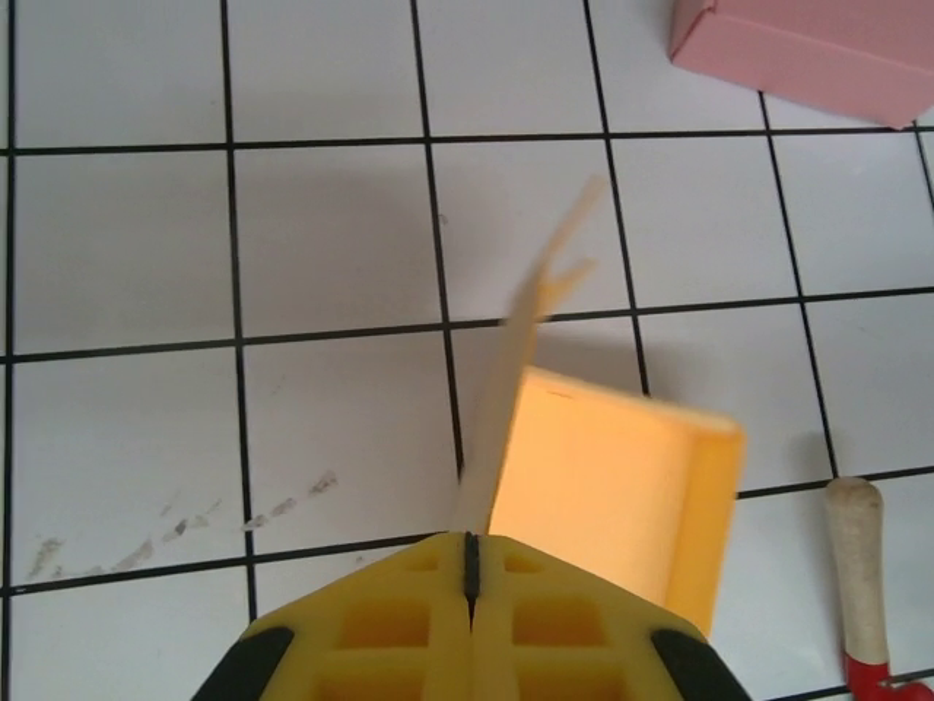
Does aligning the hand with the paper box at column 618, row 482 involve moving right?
yes
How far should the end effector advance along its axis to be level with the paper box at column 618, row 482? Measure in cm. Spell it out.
sixteen centimetres
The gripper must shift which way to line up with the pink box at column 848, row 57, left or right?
right
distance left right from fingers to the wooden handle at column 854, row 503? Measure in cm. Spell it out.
right seventeen centimetres
